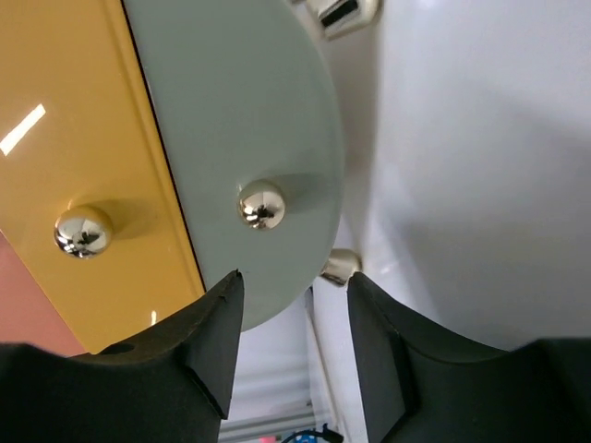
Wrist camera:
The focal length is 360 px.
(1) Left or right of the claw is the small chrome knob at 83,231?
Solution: left
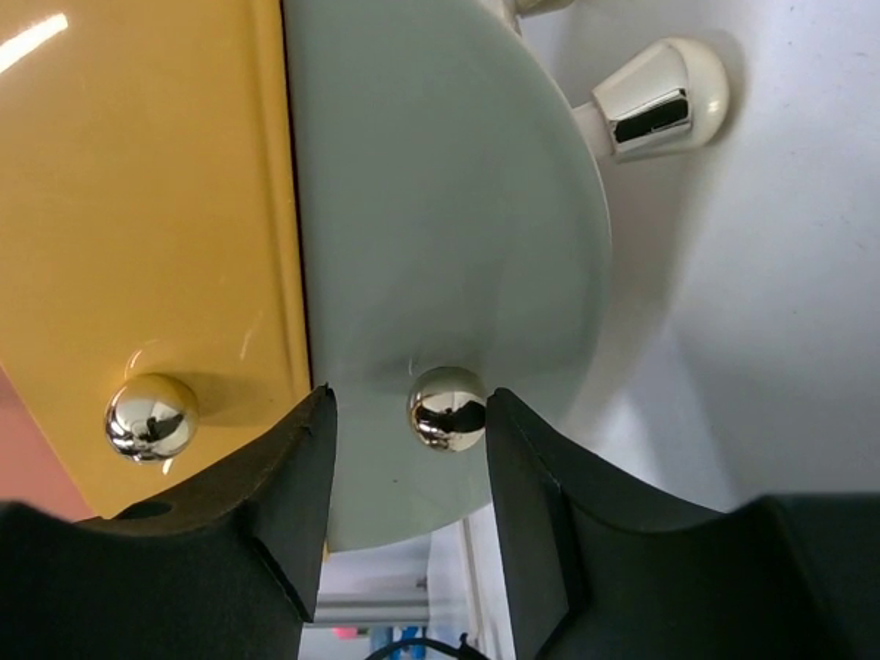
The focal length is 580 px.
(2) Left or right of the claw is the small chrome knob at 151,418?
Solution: left
